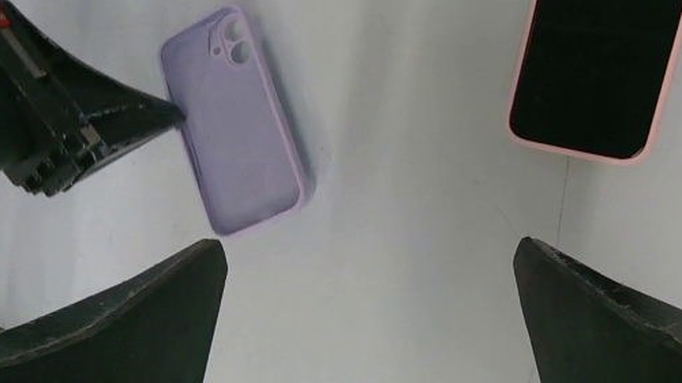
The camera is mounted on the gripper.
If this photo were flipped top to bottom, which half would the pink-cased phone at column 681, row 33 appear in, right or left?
right
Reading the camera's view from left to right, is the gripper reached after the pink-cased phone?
no
